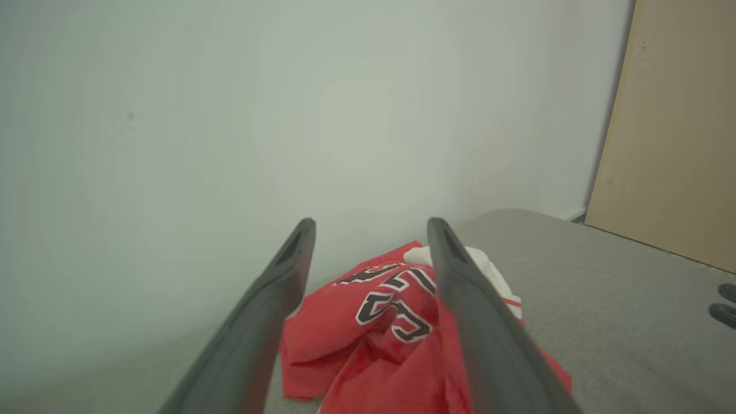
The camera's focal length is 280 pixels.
Query: Ranking the point at (382, 101) and the point at (270, 90) by distance from the camera, which comes out farther?
Result: The point at (382, 101)
Query: Ranking the point at (91, 126) and the point at (331, 112) by distance from the camera, which comes out farther?
Result: The point at (331, 112)
Query: Ranking the point at (367, 68) and the point at (312, 321) by distance from the camera, which comes out farther?
Result: The point at (367, 68)
Query: how far away is the point at (122, 264) from the camera in this shot
Result: 0.397 metres
Query: I want to know how far the point at (367, 68) is from the point at (270, 90).
Result: 0.185 metres
